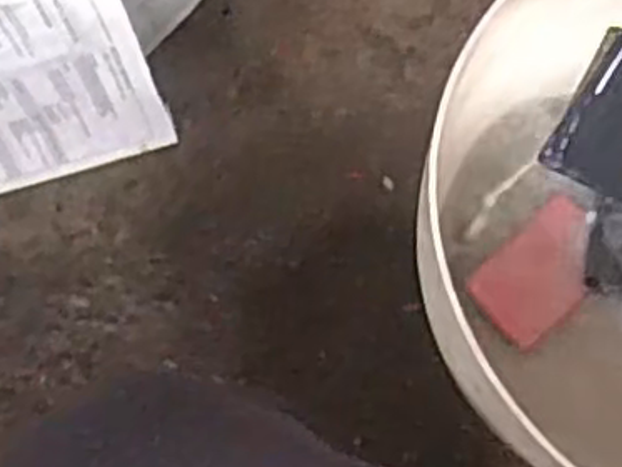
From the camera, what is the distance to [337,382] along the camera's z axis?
0.79 m

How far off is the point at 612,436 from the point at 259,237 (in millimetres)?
296

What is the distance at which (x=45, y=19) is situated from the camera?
54.9 cm

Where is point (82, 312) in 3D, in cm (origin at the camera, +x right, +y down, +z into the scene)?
(-16.9, 5.8, 81.8)

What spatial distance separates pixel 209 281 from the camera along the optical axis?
0.81m

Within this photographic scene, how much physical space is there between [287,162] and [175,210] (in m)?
0.09

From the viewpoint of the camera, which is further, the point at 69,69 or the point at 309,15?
the point at 309,15

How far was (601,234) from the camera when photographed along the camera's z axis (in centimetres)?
70.6

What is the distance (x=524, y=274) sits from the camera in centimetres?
68.6

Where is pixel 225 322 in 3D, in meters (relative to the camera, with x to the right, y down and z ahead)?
(-0.062, 0.065, 0.808)

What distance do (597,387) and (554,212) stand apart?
0.11 meters

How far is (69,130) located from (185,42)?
23.5 cm

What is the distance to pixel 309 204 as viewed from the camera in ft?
2.70

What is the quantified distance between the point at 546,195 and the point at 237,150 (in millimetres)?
251

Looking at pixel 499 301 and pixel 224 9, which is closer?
pixel 499 301

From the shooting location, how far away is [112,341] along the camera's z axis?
0.81 meters

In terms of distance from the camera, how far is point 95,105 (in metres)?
0.63

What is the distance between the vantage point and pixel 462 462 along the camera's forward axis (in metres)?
0.77

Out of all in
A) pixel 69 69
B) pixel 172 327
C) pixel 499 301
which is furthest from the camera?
pixel 172 327

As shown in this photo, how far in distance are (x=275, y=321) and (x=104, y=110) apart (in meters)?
0.23

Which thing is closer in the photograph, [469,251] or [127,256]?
[469,251]

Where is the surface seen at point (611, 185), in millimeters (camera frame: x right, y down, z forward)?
(131, -21, 473)

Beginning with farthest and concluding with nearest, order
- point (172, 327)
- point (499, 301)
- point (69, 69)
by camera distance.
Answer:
point (172, 327)
point (499, 301)
point (69, 69)
